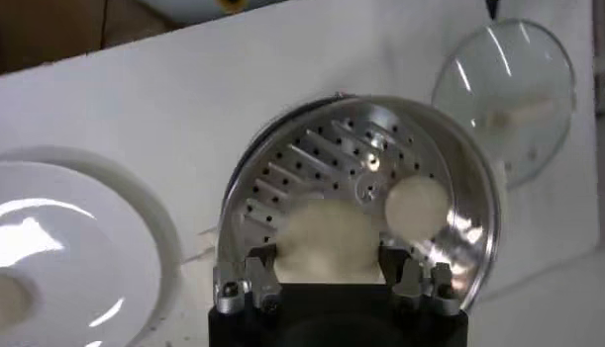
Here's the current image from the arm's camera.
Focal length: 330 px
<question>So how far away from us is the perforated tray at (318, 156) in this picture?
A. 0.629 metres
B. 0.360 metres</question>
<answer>B. 0.360 metres</answer>
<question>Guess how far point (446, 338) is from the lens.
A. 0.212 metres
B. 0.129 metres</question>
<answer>B. 0.129 metres</answer>
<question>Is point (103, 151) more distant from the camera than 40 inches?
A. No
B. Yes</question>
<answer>A. No</answer>
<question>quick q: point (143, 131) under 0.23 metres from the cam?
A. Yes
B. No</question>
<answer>B. No</answer>
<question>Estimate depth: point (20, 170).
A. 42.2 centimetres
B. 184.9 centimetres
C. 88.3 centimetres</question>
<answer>A. 42.2 centimetres</answer>
